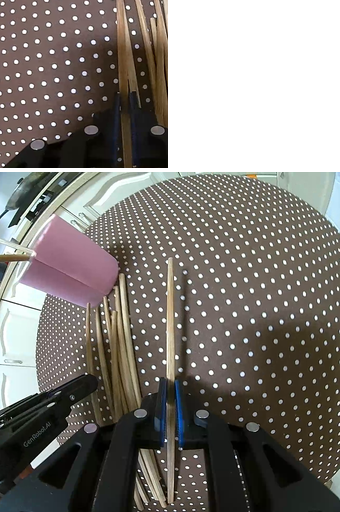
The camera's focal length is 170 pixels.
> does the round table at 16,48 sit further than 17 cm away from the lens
No.
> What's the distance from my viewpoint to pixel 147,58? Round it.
12 cm.
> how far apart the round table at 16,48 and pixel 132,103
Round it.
9 cm.
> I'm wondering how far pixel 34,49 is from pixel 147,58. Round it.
8 cm.
